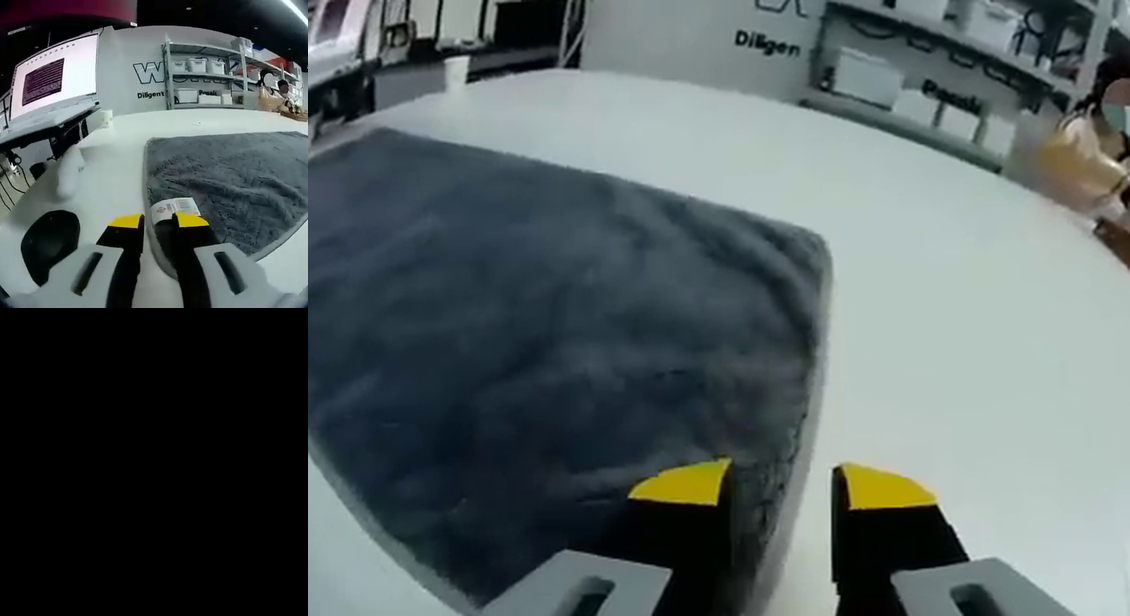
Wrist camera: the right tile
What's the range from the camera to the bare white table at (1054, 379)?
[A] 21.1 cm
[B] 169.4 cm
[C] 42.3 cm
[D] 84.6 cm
[A] 21.1 cm

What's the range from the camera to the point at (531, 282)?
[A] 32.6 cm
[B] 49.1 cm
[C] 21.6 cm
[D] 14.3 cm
[C] 21.6 cm

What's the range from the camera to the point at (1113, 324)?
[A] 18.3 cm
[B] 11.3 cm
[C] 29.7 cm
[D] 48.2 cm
[C] 29.7 cm

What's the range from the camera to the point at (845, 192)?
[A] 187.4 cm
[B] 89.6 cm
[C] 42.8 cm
[C] 42.8 cm

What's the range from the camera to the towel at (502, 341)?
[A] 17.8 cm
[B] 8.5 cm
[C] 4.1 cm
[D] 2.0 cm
[A] 17.8 cm

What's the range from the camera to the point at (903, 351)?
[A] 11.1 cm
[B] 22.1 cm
[B] 22.1 cm

